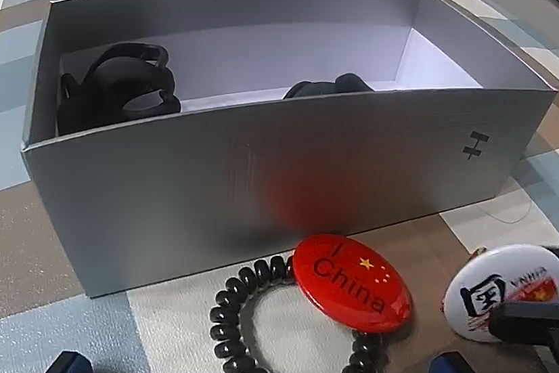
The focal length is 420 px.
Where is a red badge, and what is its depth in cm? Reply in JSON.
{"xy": [344, 276], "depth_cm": 12.8}
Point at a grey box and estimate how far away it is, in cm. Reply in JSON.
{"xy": [224, 181], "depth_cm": 10.9}
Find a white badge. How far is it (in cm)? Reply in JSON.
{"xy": [513, 273], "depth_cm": 10.8}
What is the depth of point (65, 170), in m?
0.087
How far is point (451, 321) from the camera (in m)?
0.127
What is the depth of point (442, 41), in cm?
17.8
